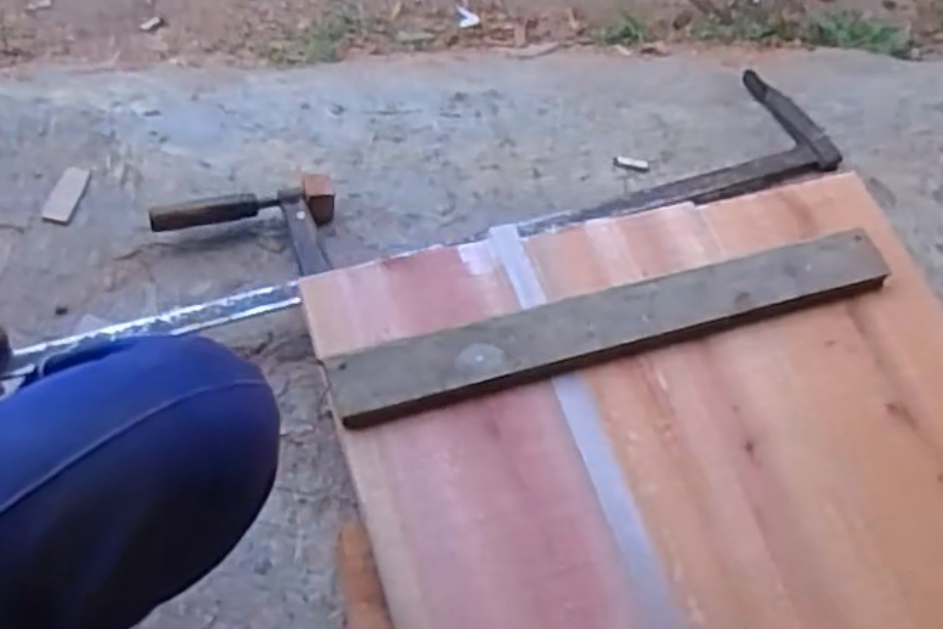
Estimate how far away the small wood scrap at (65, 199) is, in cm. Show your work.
Opposite edges: (79, 167), (52, 222)
Real size: about 6.9 cm
Size in the image = sqrt((79 - 52)^2 + (222 - 167)^2) = 61 px
Focal length: about 900 px
Depth = focal length * real size / size in the image = 900 * 6.9 / 61 = 101.8 cm
